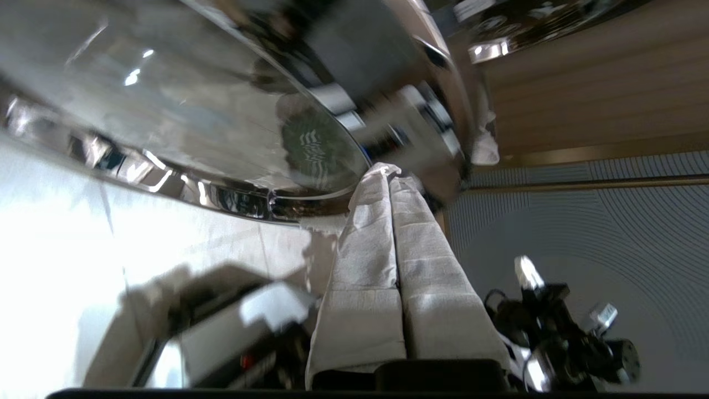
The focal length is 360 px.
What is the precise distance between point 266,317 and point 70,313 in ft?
1.301

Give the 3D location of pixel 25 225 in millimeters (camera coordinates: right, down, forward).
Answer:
(-641, 42, 709)

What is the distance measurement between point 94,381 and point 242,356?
0.304 m

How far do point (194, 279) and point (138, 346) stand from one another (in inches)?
7.29

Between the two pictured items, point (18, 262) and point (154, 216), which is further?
point (154, 216)

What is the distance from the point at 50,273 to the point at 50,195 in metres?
0.158

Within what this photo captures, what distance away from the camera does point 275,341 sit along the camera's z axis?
802mm

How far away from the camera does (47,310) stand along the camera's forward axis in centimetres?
72.1

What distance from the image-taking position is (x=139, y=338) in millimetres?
821

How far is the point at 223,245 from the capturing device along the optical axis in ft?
3.174

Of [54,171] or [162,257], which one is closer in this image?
[54,171]

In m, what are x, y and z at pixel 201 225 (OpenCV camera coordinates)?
(-0.390, 0.054, 0.934)

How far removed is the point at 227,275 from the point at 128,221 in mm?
272

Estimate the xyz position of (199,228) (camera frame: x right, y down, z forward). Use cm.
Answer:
(-39.3, 6.2, 92.9)

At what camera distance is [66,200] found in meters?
0.755

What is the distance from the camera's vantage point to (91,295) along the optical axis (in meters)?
0.769

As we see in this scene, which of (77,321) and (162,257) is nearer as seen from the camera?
(77,321)

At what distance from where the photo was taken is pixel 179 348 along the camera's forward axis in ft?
2.295

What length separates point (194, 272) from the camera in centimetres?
91.3

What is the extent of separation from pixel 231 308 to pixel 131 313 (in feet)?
0.828

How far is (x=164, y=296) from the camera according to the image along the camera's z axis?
86.1 centimetres
